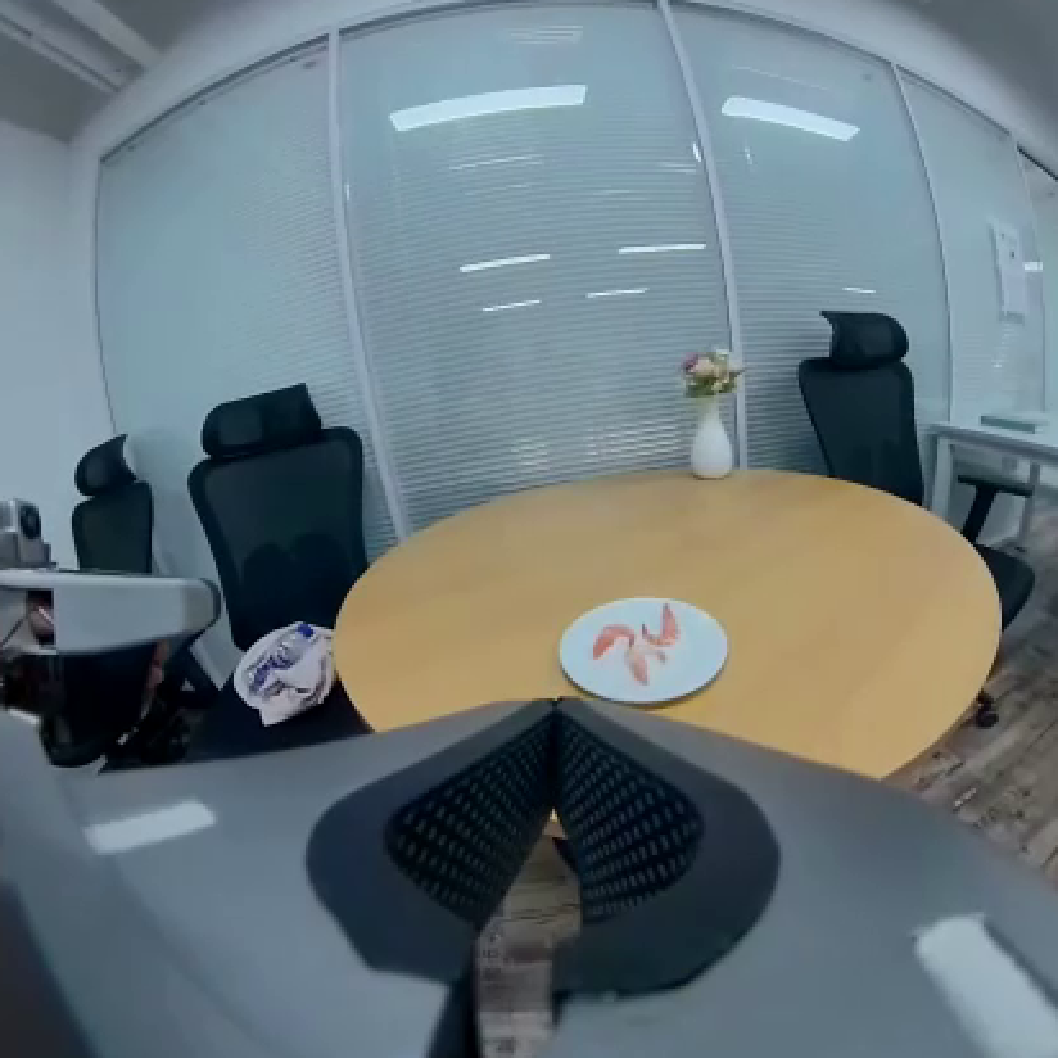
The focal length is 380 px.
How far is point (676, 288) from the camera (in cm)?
101.4
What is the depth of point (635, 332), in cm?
104.4
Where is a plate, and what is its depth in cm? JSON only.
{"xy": [635, 650], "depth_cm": 34.0}
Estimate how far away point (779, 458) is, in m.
1.165
